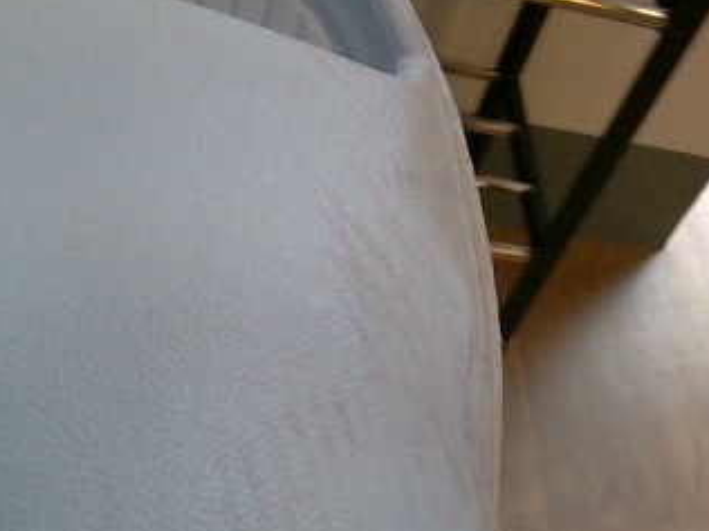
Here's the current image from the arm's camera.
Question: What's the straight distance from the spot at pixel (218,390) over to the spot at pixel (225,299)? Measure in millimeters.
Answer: 7 mm

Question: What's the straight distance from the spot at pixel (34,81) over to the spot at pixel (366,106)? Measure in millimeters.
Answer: 30 mm

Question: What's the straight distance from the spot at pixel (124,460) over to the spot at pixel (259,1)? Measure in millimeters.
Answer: 62 mm

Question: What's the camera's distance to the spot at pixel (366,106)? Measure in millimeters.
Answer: 87 mm

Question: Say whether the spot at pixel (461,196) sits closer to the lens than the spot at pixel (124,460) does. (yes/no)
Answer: no

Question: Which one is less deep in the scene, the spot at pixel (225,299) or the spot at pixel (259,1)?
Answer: the spot at pixel (225,299)

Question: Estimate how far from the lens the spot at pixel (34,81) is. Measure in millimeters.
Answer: 74 mm

